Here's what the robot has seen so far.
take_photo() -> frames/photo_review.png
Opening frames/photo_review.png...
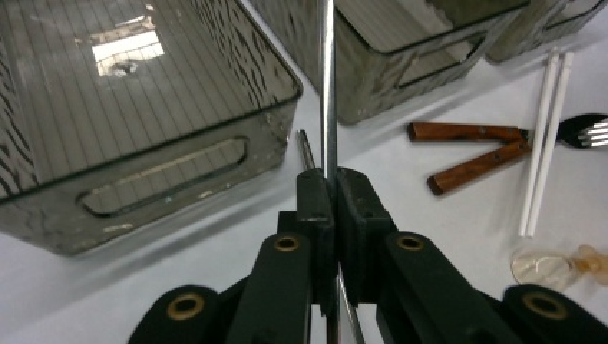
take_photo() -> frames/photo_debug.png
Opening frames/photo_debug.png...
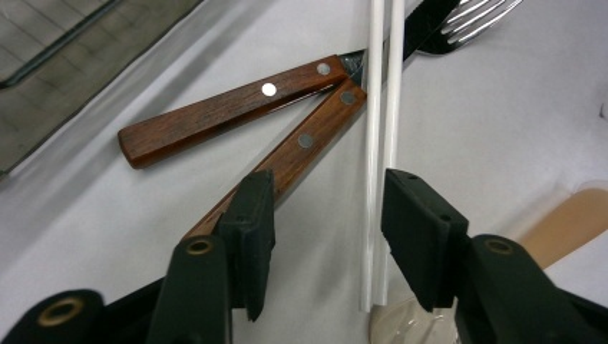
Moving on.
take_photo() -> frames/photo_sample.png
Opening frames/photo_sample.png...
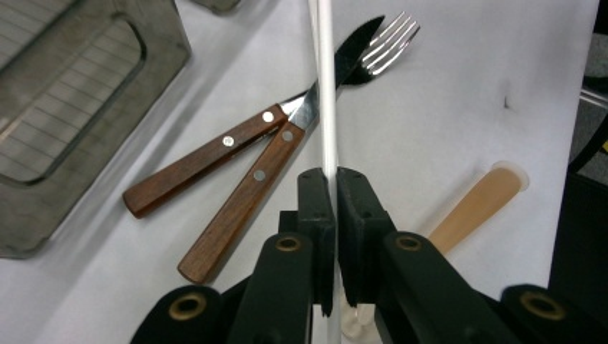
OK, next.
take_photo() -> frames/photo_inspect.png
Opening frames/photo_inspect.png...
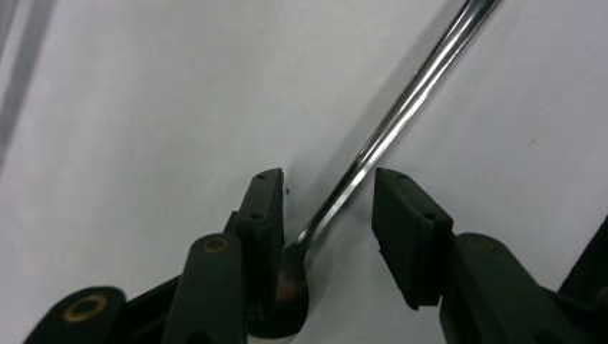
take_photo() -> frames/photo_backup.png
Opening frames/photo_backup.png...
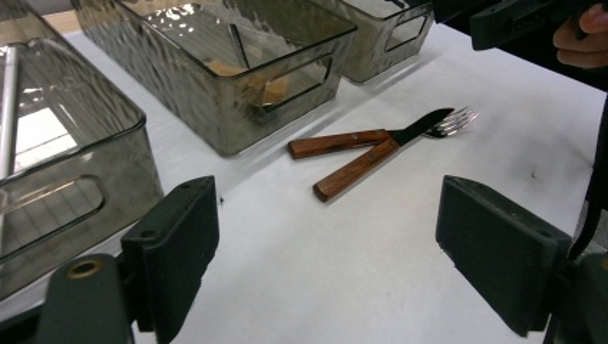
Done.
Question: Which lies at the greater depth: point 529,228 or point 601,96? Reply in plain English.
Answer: Ranking point 529,228 and point 601,96 by depth, the farther comes out as point 601,96.

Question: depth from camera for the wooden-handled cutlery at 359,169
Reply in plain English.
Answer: Looking through the camera, the wooden-handled cutlery at 359,169 is about 256 millimeters away.

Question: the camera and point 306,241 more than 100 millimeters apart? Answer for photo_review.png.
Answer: nope

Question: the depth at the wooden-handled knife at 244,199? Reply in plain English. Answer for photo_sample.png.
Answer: The camera sees the wooden-handled knife at 244,199 at a depth of 161 millimeters.

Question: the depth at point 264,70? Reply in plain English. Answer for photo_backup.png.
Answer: The estimated depth of point 264,70 from the camera is 217 millimeters.

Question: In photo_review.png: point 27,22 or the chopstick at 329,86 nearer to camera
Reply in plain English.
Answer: Of the two, point 27,22 and the chopstick at 329,86, the one nearest the camera is the chopstick at 329,86.

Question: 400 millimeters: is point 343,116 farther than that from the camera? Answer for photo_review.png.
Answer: nope

